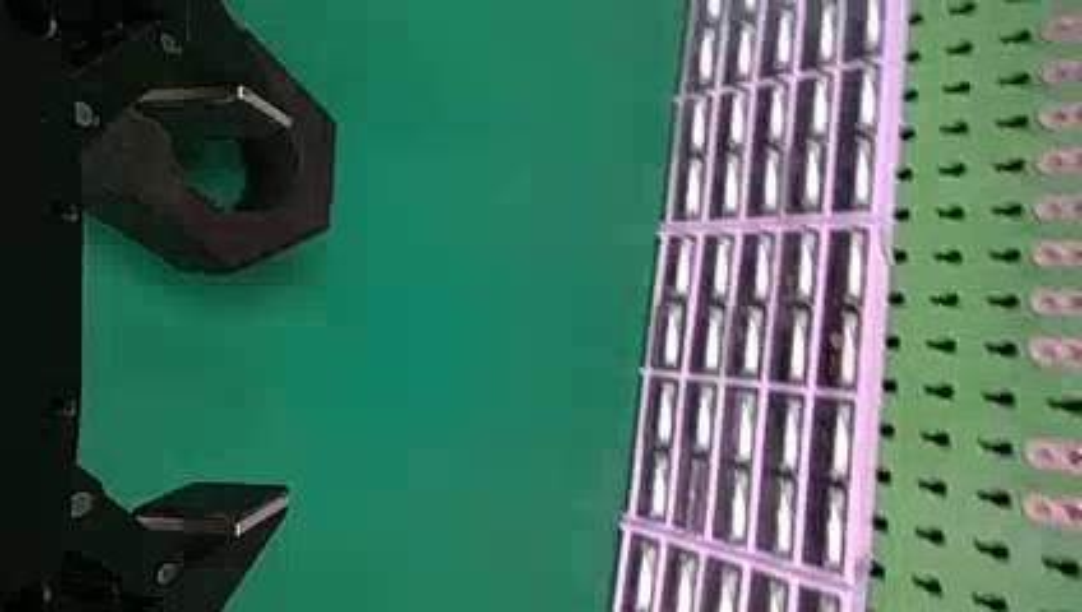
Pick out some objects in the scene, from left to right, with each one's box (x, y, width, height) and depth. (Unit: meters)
- pink plastic grid tray: [612, 0, 294, 612]; 0.529 m
- green perforated board: [870, 0, 212, 612]; 0.566 m

